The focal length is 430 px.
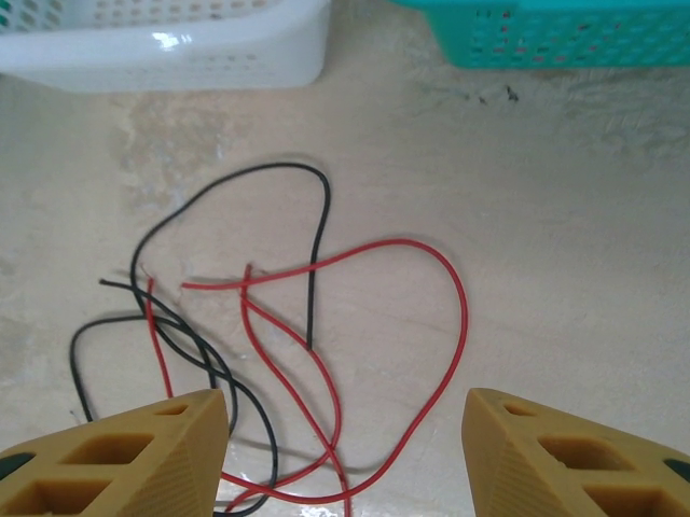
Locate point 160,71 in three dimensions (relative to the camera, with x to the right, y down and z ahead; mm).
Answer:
(-104, -105, 239)

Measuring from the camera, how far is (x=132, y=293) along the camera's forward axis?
0.277 meters

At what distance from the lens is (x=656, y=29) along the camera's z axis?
17.6 cm

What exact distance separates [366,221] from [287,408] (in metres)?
0.118

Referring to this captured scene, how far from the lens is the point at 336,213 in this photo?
25.5cm

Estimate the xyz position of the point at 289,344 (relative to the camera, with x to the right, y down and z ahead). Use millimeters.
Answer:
(-31, 52, 249)

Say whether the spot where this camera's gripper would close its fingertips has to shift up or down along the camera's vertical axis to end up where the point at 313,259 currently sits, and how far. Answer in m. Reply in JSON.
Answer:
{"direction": "up", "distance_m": 0.032}

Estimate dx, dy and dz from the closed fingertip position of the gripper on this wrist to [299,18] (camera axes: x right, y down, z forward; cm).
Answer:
(-1.7, -12.3, 6.5)

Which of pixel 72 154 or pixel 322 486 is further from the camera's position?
pixel 72 154

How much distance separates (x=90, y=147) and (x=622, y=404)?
0.366 meters

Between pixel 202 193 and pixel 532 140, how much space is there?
7.99 inches

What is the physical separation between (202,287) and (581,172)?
0.747 feet

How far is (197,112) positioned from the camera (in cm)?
28.6

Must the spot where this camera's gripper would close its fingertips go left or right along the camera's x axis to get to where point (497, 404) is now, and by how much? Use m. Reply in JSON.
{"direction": "right", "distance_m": 0.030}

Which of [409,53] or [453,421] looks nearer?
[453,421]

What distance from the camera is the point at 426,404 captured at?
0.227 m

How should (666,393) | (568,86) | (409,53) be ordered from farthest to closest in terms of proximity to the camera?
(409,53) > (568,86) > (666,393)

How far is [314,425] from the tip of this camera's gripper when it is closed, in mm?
156

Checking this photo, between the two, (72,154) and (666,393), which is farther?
(72,154)

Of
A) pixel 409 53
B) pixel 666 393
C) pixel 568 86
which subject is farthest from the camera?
pixel 409 53

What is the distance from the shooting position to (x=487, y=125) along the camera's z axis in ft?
0.796

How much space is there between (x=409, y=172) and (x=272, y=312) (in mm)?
116

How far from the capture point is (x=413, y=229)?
0.243m

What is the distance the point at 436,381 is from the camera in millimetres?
229

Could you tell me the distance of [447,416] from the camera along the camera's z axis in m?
0.225

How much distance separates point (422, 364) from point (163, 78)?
226 millimetres

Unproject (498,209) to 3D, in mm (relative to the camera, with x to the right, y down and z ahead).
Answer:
(87, -26, 235)
